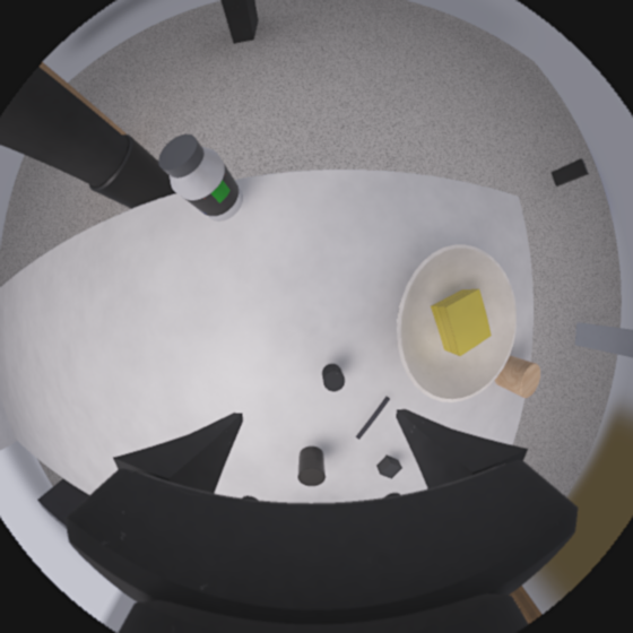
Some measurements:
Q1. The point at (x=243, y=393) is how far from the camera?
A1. 215 millimeters

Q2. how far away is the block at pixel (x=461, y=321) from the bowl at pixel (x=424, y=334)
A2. 42 millimeters

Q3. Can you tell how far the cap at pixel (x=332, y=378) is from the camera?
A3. 190 millimeters

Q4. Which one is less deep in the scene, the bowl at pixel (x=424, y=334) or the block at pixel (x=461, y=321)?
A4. the block

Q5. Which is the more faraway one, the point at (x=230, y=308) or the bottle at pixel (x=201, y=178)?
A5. the point at (x=230, y=308)

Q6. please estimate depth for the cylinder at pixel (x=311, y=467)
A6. 185 millimeters

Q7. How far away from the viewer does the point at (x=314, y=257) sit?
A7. 207 millimeters

